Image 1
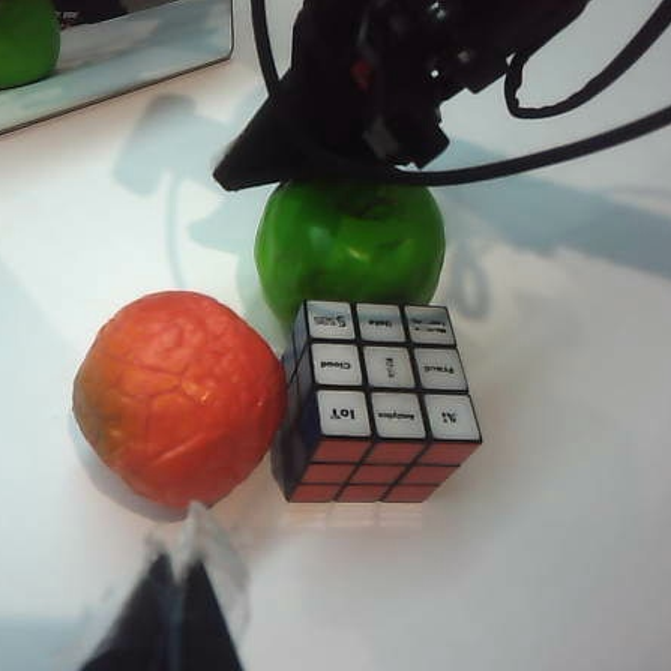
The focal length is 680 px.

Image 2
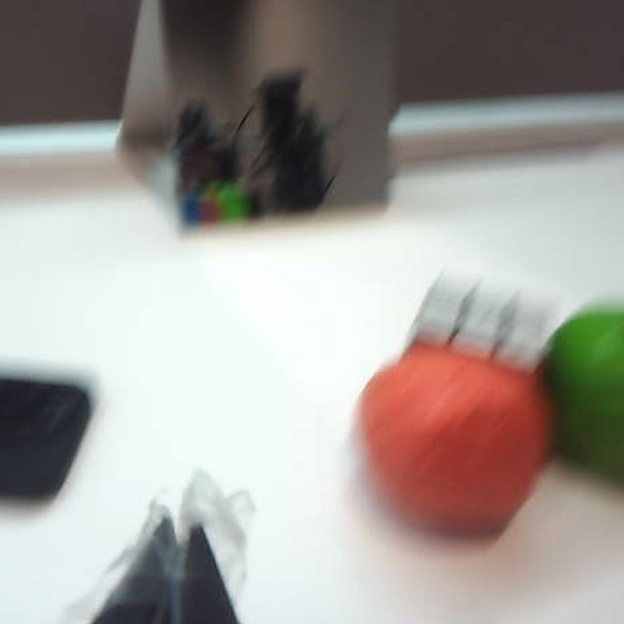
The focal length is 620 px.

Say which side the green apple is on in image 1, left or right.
left
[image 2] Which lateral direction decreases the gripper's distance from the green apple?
right
